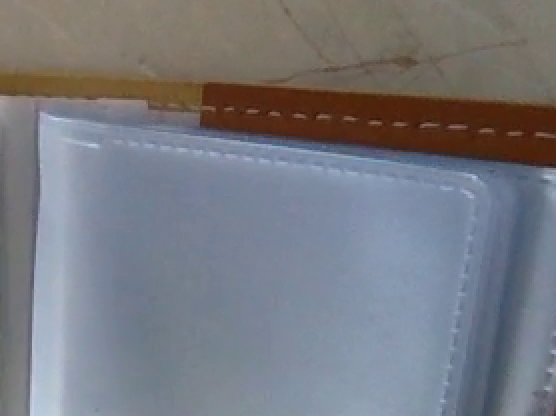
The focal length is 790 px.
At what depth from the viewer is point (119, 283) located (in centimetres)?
9.9

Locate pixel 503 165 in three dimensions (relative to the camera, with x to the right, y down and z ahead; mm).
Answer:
(23, -4, 87)

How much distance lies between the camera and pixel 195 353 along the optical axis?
9.7 cm

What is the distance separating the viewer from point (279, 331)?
0.093 meters

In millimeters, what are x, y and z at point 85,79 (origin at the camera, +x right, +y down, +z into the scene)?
(-28, -18, 112)

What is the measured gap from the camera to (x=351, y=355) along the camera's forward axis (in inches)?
3.59

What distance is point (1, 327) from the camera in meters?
0.109

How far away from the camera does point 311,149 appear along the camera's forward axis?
0.298 feet

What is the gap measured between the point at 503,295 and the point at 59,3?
7.1cm

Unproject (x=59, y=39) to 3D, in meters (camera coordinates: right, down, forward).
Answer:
(-0.031, -0.024, 0.111)

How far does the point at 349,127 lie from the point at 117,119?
30mm

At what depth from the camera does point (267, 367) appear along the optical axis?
9.4 centimetres

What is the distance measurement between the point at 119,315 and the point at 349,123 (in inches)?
1.47

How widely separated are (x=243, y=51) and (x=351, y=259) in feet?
0.117

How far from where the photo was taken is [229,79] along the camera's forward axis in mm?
110

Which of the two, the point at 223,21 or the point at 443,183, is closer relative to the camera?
the point at 443,183

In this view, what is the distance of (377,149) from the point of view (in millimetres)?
92

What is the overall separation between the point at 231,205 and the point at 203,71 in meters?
0.025

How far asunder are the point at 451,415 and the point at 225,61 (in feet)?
0.179

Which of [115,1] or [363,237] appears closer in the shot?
[363,237]

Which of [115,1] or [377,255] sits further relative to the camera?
[115,1]
